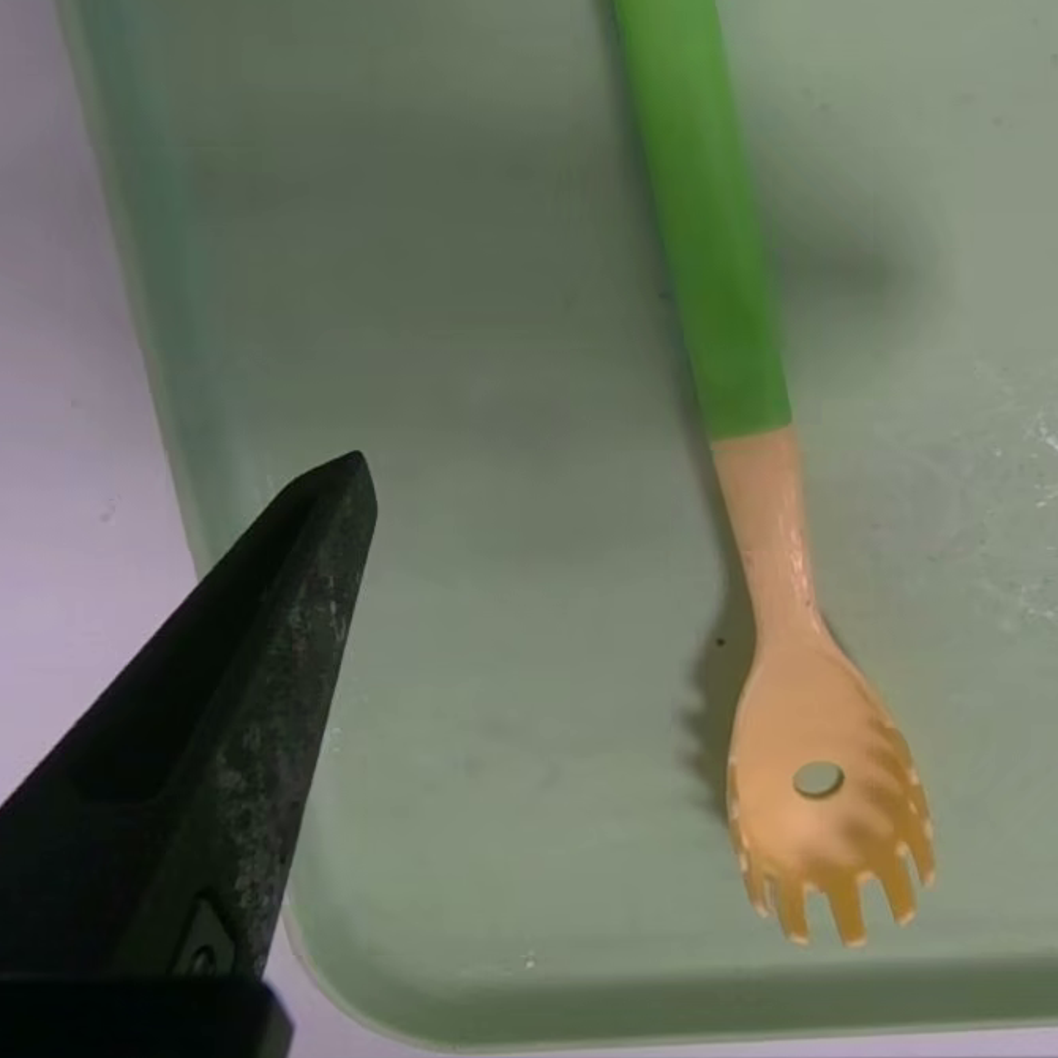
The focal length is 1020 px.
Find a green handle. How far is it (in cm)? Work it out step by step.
Pixel: (681, 97)
Endpoints: (654, 195), (747, 177)
Apparent size = sqrt((747 - 654)**2 + (195 - 177)**2) = 95 px
Real size ~ 1.4 cm
Distance from the camera = focal length * real size / apparent size = 1020 * 1.4 / 95 = 15.0 cm
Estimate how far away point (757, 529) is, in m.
0.168
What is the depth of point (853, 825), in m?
0.200
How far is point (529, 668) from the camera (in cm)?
19.1
